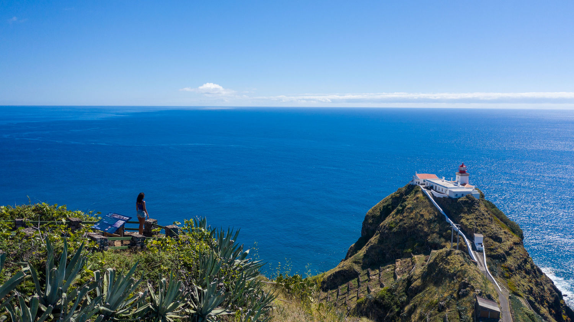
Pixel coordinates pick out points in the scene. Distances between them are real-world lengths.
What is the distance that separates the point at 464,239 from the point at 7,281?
39.4 metres

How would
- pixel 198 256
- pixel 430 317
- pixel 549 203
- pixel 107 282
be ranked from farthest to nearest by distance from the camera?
pixel 549 203 > pixel 430 317 > pixel 198 256 > pixel 107 282

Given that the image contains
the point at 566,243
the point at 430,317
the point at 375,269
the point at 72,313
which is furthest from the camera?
the point at 566,243

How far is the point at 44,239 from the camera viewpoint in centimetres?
801

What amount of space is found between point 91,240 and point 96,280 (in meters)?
3.82

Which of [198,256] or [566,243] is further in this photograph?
[566,243]

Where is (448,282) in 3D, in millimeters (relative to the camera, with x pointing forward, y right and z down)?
(25188, 12823, 9629)

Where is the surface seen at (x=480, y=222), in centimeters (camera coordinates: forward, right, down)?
(3812, 2328, 739)

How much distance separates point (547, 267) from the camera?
4828 centimetres

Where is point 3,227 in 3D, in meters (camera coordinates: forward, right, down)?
(9.23, -8.26, 1.94)

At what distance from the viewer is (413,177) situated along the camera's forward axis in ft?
170

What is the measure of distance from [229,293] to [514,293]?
29.7 m

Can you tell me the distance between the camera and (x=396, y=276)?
3491 cm

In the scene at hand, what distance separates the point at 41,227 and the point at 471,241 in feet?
128

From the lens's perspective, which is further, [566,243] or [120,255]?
[566,243]

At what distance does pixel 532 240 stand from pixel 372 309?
43.8m

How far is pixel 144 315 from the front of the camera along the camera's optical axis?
6.82m

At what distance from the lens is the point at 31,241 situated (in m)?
7.76

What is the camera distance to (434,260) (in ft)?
94.4

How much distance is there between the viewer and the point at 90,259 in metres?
8.20

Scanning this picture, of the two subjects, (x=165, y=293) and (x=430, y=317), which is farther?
(x=430, y=317)

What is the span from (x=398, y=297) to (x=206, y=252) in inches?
1011

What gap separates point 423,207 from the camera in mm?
43625
